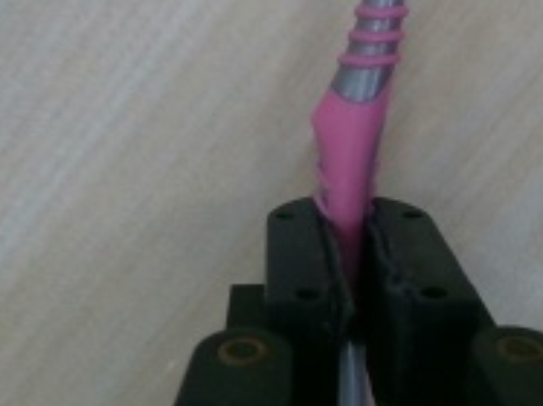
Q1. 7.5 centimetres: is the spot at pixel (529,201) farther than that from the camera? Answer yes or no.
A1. yes

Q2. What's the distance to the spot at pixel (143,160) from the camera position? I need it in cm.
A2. 11.1 centimetres

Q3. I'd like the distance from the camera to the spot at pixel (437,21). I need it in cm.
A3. 10.4 centimetres

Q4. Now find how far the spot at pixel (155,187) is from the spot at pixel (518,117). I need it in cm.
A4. 6.4 centimetres

